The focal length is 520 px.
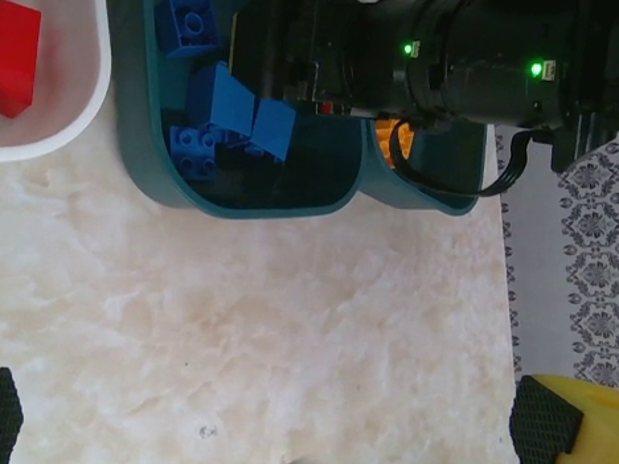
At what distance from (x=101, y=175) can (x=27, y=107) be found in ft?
0.18

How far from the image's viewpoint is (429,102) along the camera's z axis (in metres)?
0.23

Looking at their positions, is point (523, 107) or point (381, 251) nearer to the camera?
point (523, 107)

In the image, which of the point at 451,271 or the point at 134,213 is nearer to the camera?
the point at 134,213

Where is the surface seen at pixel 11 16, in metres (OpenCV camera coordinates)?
(-0.139, -0.101, 0.225)

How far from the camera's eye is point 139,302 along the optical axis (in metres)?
0.30

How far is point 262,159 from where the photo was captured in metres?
0.37

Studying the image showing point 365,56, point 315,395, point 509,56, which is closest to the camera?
point 509,56

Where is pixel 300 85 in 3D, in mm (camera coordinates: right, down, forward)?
(-5, -75, 265)

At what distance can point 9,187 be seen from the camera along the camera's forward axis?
25.3cm

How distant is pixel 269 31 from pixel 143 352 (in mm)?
196

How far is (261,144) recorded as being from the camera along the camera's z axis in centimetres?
33.2

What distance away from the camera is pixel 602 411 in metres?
0.08

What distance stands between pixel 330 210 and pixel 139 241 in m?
0.12

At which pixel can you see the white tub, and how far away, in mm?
(94, 85), 221 mm

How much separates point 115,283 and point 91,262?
1.9 centimetres

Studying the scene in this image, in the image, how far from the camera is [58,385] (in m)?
0.27

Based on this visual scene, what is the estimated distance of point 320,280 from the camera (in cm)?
41.6
